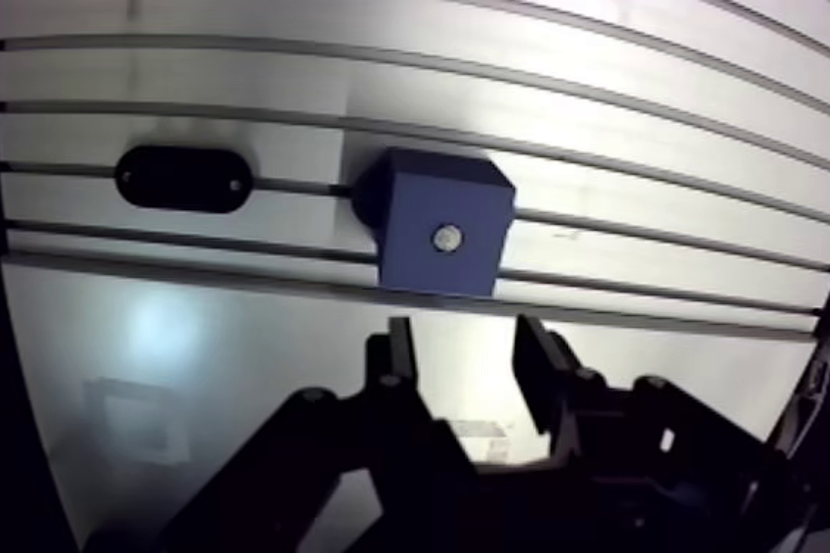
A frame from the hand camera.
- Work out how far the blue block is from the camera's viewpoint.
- The blue block sits about 0.332 meters away.
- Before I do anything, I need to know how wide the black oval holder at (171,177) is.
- Best guess: 0.044 meters.
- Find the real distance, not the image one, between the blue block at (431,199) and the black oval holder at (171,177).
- Looks like 0.186 meters.
